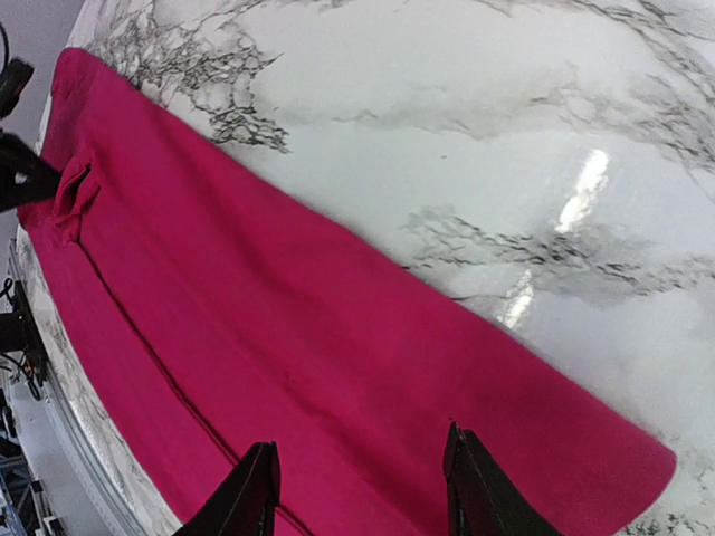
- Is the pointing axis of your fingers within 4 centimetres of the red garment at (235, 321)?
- no
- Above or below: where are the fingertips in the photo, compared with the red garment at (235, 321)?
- below
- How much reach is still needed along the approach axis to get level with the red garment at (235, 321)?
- 0.102 metres
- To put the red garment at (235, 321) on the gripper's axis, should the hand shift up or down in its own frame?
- down
